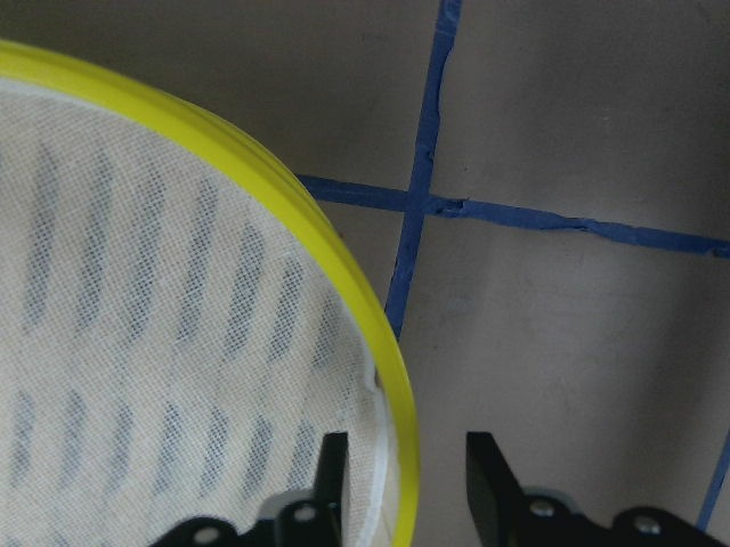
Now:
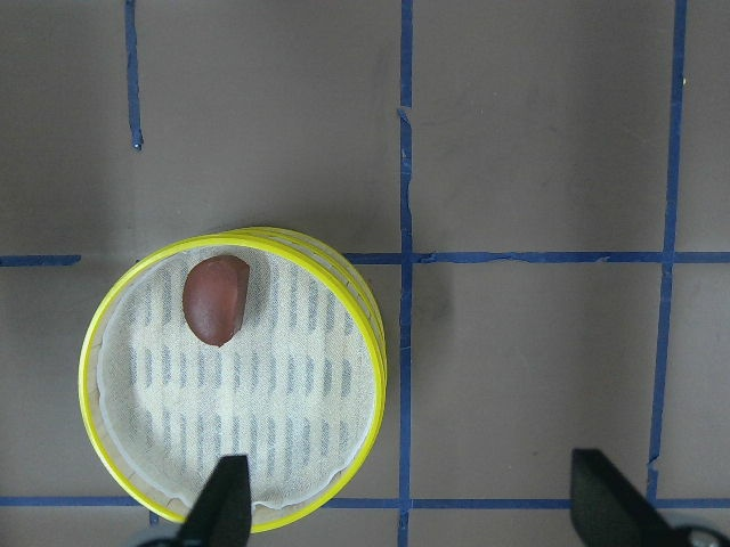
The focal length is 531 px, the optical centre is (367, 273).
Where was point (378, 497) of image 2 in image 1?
out of view
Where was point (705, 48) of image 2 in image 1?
out of view
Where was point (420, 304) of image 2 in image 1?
[425, 292]
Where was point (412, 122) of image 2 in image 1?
out of view
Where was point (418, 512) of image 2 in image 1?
out of view
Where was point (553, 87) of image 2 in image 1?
out of view
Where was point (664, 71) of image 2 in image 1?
out of view
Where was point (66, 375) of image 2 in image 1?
out of view
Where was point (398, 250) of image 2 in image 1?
[404, 185]
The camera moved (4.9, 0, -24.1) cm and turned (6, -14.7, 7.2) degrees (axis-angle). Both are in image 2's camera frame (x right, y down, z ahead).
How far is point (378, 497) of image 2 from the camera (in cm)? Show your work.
Same point in image 1: out of view, so can't triangulate
Depth ≈ 51.0 cm
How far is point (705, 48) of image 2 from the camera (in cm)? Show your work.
Same point in image 1: out of view, so can't triangulate
Depth ≈ 45.4 cm
